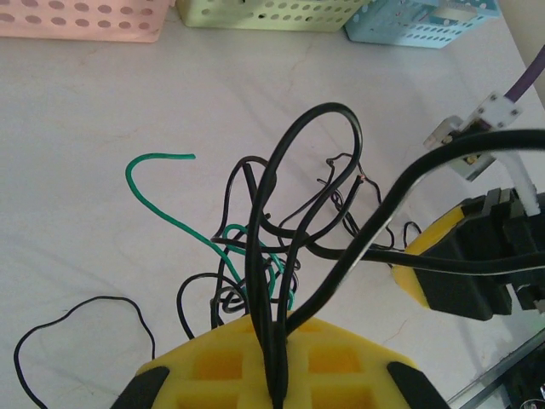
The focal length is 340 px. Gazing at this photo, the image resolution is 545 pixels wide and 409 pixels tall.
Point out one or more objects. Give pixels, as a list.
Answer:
- green cable (159, 212)

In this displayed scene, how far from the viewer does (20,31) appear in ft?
0.755

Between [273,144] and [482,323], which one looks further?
[482,323]

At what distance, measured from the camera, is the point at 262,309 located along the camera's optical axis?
7.1 centimetres

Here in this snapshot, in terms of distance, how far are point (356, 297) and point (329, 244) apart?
0.055m

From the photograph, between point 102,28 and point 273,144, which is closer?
point 102,28

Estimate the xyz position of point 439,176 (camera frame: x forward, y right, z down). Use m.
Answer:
(0.415, 0.208, -0.034)

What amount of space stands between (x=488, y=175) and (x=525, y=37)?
38.9 cm

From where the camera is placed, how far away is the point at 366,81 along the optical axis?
40.1 centimetres

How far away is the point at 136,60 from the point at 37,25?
6.8 centimetres

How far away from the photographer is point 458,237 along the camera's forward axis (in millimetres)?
205

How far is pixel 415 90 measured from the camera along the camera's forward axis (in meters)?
0.442

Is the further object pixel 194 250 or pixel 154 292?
pixel 194 250

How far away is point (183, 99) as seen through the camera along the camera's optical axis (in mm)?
284

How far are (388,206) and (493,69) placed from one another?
2.134ft

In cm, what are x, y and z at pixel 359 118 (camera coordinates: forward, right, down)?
(37.8, 9.8, -9.7)

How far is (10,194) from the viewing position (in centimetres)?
21.1

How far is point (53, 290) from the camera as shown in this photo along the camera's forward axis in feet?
0.681
